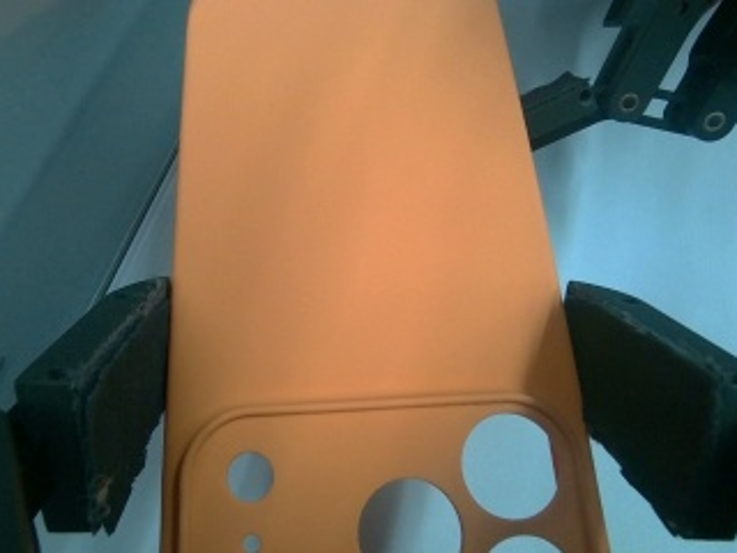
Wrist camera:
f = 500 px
Can you tell if the smooth orange silicone phone case at [360, 231] is more than 3.7 centimeters away from the camera? Return a boolean.
True
Depth check: which is nearer the camera, the spot at [726, 132] or the spot at [275, 217]? Tell me briefly.
The spot at [275, 217], by the look of it.
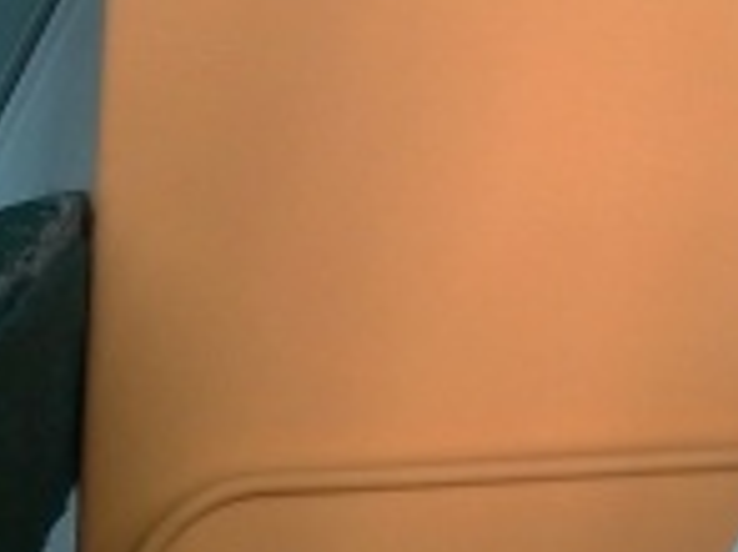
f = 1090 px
Can you tell if the case at [499, 92] is more than 4 centimeters away from the camera? Return a boolean.
True
